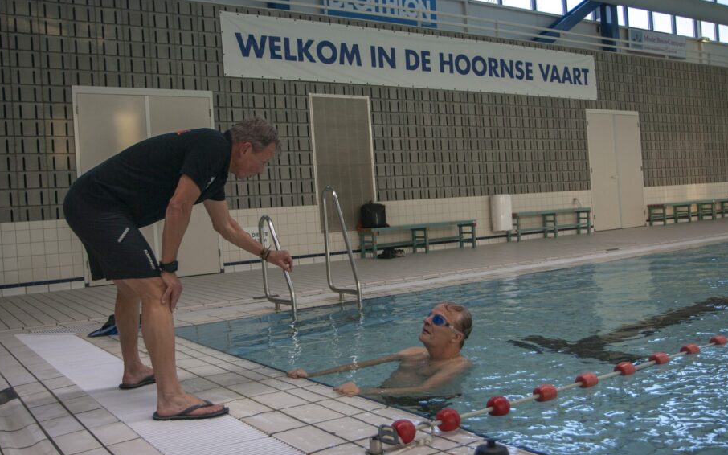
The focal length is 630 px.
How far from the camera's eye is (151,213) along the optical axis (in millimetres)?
2644

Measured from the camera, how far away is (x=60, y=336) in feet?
15.7

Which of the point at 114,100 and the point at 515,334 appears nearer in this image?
the point at 515,334

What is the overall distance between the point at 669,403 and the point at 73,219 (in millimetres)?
2507

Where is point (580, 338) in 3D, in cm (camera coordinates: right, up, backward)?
(137, -70, -400)

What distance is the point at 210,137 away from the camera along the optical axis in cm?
242

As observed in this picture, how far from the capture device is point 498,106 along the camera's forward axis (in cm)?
1256

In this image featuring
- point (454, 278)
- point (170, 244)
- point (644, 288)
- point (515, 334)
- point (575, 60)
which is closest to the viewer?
point (170, 244)

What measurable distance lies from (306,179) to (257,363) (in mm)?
6641

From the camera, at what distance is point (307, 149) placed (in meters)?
10.0

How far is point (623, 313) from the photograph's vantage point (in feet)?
15.5

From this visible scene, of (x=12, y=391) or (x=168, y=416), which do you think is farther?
(x=12, y=391)

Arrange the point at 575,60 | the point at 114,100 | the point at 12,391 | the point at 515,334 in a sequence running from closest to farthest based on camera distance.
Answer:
the point at 12,391
the point at 515,334
the point at 114,100
the point at 575,60

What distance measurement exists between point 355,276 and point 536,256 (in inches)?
162

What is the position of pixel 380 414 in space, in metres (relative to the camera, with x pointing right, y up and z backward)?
(0.06, -0.72, -2.41)

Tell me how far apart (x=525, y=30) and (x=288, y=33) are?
27.5 ft

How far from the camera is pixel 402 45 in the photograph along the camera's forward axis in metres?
11.2

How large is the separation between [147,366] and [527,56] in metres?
11.6

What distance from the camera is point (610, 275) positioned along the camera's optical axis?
6.83m

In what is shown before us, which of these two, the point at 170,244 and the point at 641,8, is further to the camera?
the point at 641,8

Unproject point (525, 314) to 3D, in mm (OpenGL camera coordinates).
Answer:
(1241, -668, -4847)

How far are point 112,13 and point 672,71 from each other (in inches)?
541

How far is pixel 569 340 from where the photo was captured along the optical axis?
395 centimetres
